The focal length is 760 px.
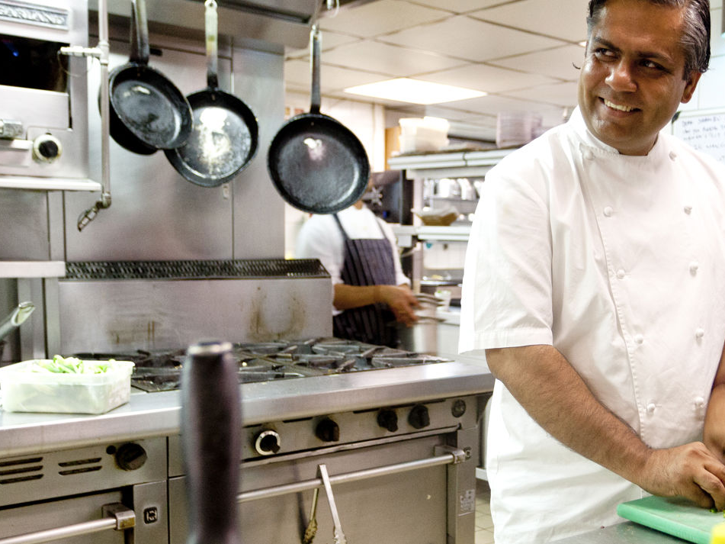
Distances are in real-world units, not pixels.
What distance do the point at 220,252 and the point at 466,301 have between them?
1.89m

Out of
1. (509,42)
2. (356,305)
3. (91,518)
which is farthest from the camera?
(509,42)

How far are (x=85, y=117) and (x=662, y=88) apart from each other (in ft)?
5.69

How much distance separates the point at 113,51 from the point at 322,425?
5.23 ft

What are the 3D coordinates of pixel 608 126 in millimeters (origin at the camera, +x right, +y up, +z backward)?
(420, 249, -1267)

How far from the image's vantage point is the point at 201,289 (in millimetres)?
2795

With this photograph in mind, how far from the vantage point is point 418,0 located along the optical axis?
452 cm

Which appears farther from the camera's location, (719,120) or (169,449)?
(719,120)

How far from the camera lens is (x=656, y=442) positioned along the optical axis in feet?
4.31

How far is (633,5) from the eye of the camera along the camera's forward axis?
119 centimetres

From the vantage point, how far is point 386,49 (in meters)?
5.77

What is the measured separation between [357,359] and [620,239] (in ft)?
4.31

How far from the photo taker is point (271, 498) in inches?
79.6

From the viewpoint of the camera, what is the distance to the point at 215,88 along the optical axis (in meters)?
2.74

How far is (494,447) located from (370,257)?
228 centimetres

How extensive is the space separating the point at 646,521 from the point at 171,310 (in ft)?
6.54

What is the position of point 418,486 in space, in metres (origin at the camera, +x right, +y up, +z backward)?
(0.17, -0.64, -2.28)

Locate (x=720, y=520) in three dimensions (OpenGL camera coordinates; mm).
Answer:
(511, -356, -1047)

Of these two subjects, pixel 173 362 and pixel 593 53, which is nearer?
pixel 593 53

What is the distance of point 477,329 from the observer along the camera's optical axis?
1258 millimetres

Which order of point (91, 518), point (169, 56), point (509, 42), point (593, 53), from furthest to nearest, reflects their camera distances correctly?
point (509, 42) > point (169, 56) > point (91, 518) > point (593, 53)

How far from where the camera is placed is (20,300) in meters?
2.53
